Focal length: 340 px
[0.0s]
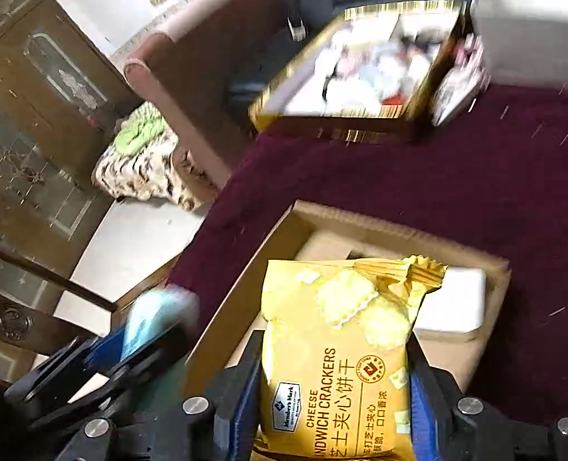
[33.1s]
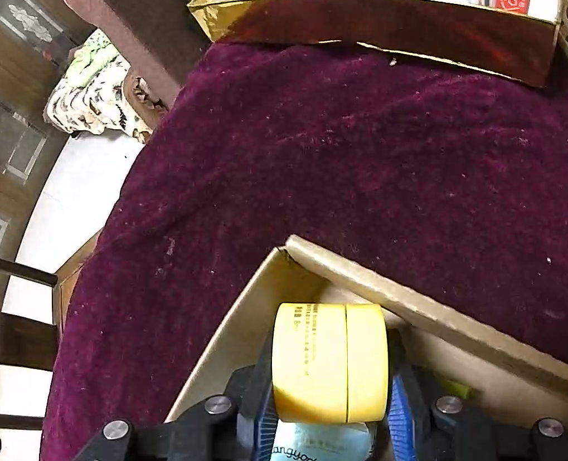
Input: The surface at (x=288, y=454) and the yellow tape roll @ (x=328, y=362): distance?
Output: approx. 4.2 centimeters
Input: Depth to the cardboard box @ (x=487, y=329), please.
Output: approx. 7.6 centimeters
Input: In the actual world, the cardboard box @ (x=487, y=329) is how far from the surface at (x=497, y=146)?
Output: approx. 9.1 centimeters
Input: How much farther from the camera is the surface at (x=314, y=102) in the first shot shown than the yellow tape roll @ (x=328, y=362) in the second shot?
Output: 35.9 centimeters
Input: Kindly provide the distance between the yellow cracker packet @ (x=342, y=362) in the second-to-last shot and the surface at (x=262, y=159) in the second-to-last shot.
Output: approx. 37.3 centimeters
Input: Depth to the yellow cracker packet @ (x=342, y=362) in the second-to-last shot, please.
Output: approx. 9.4 centimeters
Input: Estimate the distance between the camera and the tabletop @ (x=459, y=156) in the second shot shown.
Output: approx. 13.4 centimeters
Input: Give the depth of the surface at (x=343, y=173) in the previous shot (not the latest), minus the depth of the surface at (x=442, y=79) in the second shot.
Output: 21.0 centimeters
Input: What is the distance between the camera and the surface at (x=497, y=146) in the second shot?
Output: approx. 12.7 centimeters
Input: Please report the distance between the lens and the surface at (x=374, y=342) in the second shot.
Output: approx. 8.8 centimeters
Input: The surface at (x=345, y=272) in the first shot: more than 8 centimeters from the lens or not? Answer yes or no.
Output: yes
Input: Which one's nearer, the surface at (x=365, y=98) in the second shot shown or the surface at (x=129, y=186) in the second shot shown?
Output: the surface at (x=365, y=98) in the second shot shown
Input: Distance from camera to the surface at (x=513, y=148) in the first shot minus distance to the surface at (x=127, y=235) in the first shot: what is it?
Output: approx. -201.5 centimeters
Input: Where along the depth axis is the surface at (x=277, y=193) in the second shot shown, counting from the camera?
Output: approx. 16.7 centimeters
